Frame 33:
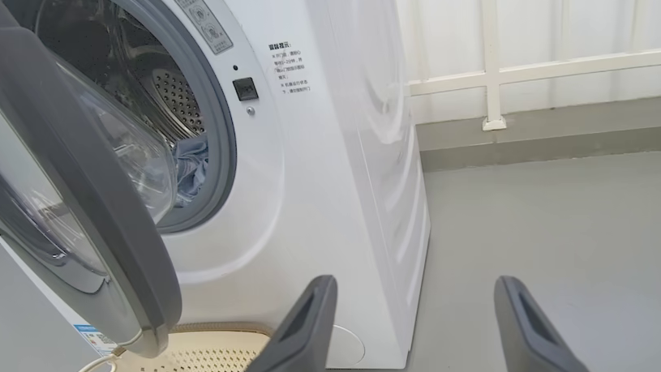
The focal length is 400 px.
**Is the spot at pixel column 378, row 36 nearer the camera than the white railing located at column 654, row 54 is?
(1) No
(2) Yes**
2

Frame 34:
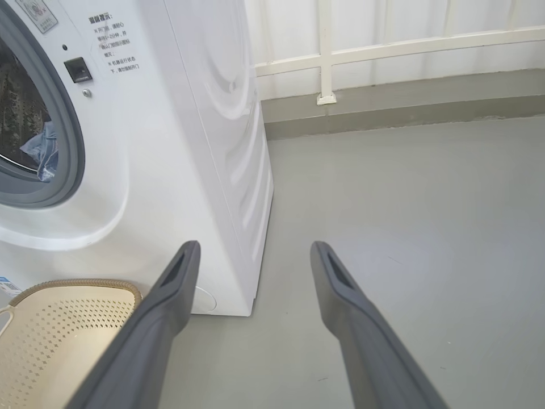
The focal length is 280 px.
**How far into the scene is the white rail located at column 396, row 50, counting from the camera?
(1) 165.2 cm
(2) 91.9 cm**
2

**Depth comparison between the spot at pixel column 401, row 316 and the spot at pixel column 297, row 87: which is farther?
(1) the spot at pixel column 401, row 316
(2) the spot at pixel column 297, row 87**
2

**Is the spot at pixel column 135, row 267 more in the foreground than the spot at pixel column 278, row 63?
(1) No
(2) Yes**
2

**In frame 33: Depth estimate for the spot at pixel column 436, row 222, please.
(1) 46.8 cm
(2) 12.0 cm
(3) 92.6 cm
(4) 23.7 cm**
3

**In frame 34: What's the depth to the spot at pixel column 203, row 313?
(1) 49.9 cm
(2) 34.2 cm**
1

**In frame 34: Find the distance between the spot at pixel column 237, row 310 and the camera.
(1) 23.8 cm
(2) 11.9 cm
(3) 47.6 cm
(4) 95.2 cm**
3

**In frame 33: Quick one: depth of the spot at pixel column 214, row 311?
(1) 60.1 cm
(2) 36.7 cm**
1

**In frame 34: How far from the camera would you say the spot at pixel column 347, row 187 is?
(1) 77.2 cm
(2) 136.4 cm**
1

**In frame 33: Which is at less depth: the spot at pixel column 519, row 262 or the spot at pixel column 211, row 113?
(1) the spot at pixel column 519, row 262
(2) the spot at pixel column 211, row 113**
2

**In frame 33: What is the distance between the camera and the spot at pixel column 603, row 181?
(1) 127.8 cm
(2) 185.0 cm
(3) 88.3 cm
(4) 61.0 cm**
3

